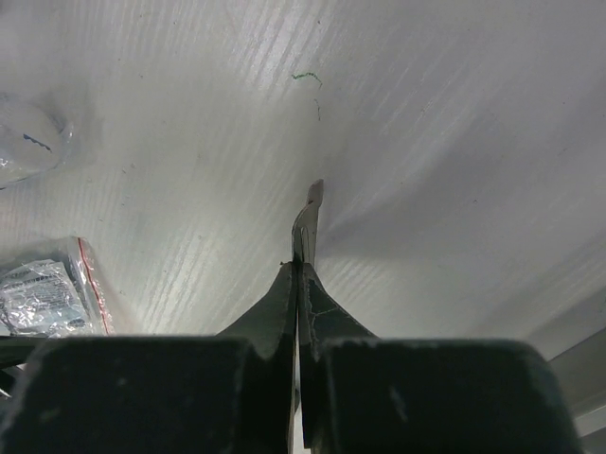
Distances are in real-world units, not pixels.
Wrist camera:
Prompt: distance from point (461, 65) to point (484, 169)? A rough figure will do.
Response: 3cm

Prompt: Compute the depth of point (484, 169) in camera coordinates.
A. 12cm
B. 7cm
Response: A

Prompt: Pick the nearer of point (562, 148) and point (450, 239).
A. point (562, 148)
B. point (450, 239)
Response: A

